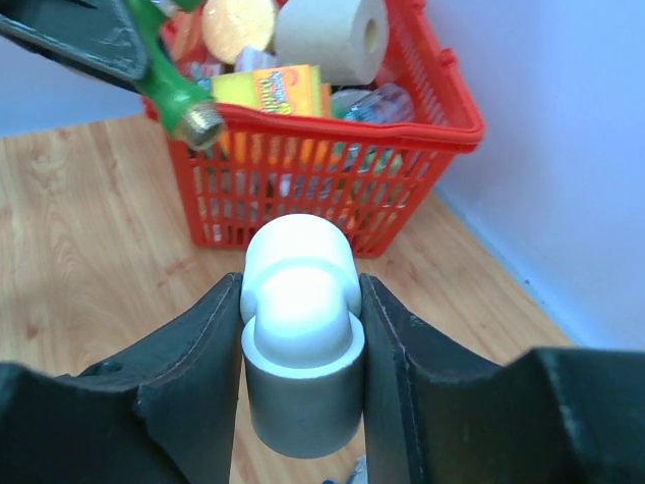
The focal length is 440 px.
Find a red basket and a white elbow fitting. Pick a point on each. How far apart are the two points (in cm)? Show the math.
Red basket: at (234, 198), depth ≈ 47.8 cm
White elbow fitting: at (300, 305), depth ≈ 11.1 cm
Gap across the image ≈ 9.4 cm
Depth gap = 47.8 − 11.1 = 36.7 cm
Total distance = √(gap across the image² + depth gap²) = √(9.4² + 36.7²) = 37.9 cm
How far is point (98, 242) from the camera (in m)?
0.551
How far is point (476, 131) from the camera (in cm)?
40.6
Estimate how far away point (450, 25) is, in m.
0.638
